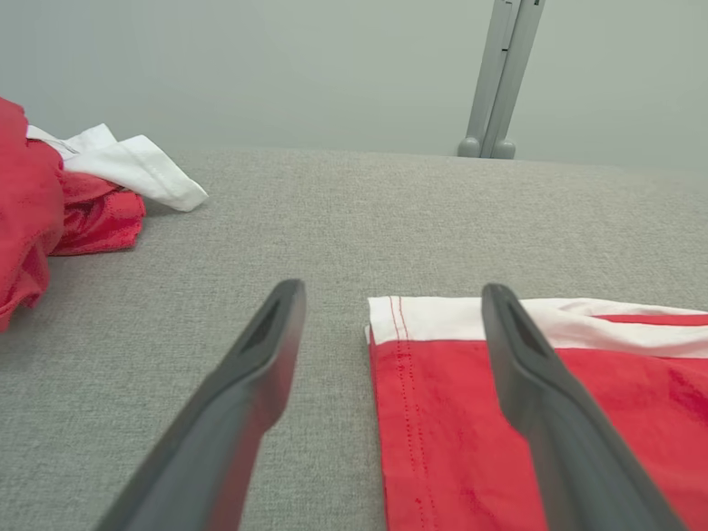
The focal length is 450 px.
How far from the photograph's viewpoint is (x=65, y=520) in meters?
0.18

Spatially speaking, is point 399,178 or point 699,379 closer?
point 699,379

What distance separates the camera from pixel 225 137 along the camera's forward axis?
31.55 inches

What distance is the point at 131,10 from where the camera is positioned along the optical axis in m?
0.67

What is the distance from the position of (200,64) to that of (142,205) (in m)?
0.51

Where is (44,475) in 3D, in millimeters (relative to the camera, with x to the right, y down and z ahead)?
(-131, 89, 188)

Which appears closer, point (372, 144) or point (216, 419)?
point (216, 419)

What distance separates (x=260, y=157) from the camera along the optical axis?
417 millimetres

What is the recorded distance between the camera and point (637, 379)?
208 mm

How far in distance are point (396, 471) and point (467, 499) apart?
30 millimetres

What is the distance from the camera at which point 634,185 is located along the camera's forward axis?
43.2 cm

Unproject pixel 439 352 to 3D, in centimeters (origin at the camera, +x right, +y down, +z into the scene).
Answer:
(4.2, 4.3, 21.5)

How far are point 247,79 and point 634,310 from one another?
0.69m

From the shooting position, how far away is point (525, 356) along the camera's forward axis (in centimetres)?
8.2

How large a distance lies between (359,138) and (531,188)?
46.9cm

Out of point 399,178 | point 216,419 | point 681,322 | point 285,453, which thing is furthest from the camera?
point 399,178

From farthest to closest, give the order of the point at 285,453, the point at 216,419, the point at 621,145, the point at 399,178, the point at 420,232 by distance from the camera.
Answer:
the point at 621,145
the point at 399,178
the point at 420,232
the point at 285,453
the point at 216,419

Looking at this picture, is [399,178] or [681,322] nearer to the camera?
[681,322]

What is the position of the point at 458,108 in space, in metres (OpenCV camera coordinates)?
(0.188, -0.282, 0.789)

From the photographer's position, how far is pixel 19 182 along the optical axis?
22.8 cm

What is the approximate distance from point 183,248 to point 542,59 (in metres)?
0.70

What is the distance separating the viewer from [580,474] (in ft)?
0.21
